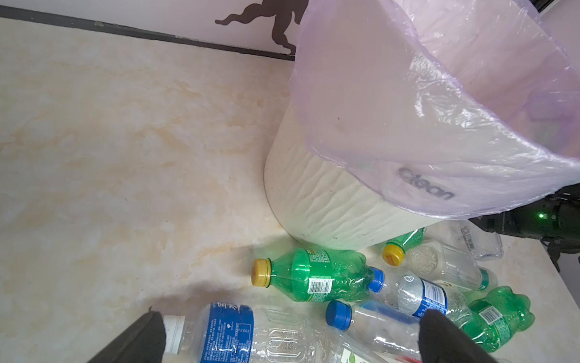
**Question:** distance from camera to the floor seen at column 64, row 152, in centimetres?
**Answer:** about 33.9cm

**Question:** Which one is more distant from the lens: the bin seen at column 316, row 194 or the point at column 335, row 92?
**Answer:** the bin seen at column 316, row 194

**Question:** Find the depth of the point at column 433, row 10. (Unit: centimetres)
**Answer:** about 33.8cm

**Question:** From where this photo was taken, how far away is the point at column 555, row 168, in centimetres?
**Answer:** about 16.9cm

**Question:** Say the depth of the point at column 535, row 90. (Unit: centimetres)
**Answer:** about 29.1cm

